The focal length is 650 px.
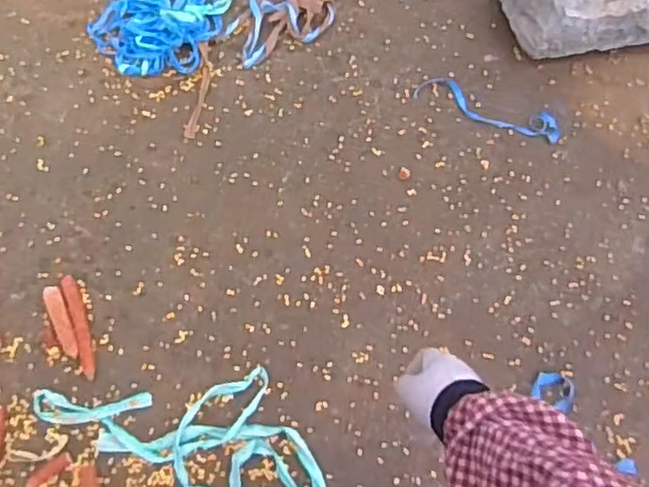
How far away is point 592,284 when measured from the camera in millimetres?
1503

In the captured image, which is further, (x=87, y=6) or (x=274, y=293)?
(x=87, y=6)

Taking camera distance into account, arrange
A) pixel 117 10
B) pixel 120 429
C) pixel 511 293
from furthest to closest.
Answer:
pixel 117 10 → pixel 511 293 → pixel 120 429

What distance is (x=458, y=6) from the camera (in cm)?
174.5

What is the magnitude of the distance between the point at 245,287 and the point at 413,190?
1.484 ft

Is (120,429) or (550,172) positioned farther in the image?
(550,172)

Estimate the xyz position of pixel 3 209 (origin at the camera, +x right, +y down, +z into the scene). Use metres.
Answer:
(-0.748, -0.080, 1.479)

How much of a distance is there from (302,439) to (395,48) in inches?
38.66

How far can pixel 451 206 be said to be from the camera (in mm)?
1531

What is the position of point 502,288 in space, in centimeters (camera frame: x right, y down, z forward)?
(38.4, 9.2, 147.6)

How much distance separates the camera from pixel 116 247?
1458mm

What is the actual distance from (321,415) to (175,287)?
40.6cm

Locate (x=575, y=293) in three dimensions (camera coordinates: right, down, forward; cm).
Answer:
(54.4, 10.2, 149.0)

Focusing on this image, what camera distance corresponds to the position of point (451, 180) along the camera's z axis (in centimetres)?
155.9

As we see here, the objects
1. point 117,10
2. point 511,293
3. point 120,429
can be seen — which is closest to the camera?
point 120,429

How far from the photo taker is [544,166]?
1590 mm

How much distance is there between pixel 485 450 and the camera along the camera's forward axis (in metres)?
0.538

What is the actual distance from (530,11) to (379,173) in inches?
21.25

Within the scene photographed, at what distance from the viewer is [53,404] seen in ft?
4.403

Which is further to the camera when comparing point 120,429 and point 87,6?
point 87,6

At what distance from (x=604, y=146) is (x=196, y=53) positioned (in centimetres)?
103.9

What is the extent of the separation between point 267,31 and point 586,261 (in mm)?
953

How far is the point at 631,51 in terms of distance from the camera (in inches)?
68.19
